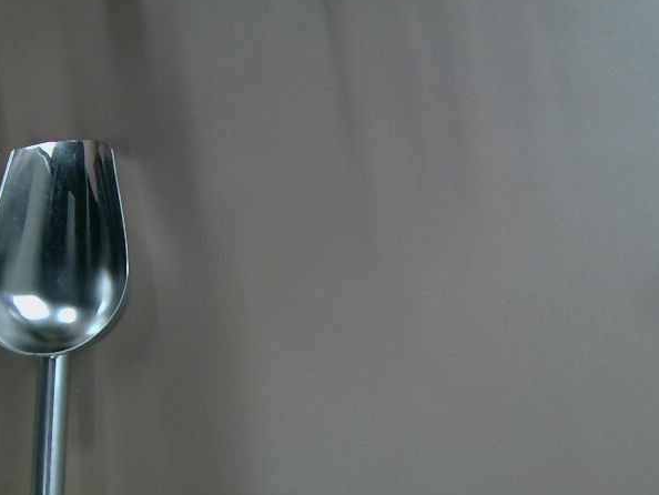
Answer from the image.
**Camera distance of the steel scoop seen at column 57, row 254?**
34.0 cm.

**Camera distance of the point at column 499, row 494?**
35.9 cm.

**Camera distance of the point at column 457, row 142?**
36.3 cm.

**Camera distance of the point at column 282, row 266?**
36.3 cm.

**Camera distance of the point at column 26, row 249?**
33.7 cm.

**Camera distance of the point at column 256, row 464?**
36.1 cm.

